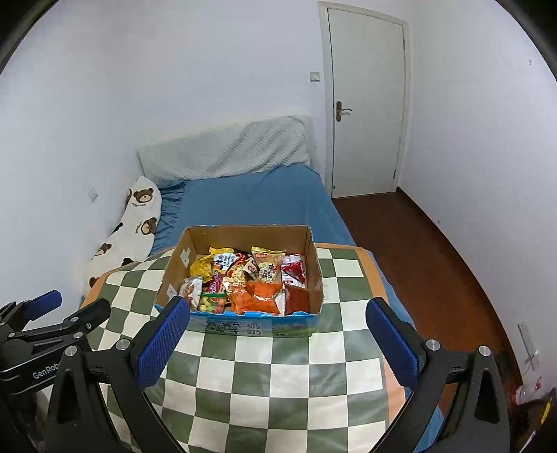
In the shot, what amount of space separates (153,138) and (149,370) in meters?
1.881

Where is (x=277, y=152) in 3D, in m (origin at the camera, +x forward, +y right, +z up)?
(1.644, 0.005, 0.679)

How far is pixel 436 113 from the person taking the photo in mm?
1175

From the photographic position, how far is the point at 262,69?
1232 millimetres

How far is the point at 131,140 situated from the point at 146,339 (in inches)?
75.11

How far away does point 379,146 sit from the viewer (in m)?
1.748

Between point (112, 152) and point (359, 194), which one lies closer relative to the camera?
point (112, 152)

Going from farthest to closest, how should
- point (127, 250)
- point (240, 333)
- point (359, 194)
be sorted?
point (359, 194), point (127, 250), point (240, 333)

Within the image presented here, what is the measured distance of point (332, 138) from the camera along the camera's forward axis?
167.4 cm

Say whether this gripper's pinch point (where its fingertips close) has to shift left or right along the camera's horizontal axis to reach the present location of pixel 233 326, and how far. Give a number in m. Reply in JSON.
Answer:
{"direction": "left", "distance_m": 0.085}

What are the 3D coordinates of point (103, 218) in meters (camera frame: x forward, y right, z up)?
(1.028, -1.102, 0.114)

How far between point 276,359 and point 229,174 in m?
1.547

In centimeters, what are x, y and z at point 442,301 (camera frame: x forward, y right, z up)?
(118.1, 122.0, -47.9)

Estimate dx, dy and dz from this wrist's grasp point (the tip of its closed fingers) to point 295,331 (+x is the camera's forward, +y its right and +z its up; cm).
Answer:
(26.3, 3.5, -15.0)

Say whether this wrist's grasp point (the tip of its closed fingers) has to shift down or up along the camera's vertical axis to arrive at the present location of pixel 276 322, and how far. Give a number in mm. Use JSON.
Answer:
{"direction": "down", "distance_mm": 117}

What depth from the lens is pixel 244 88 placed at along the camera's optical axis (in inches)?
51.89

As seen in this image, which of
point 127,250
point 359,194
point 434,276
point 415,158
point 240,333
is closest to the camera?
point 240,333

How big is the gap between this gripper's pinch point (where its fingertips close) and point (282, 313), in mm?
310

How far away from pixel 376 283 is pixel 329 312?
155mm

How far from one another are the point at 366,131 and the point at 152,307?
197.0 cm

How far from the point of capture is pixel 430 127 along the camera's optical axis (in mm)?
1303

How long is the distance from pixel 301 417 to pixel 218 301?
1.010ft

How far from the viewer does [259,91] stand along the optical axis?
53.14 inches

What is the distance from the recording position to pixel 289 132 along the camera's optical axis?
5.105 ft

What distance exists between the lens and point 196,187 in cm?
154.4

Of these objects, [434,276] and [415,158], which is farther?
[415,158]

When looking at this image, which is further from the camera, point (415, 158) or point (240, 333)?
point (415, 158)
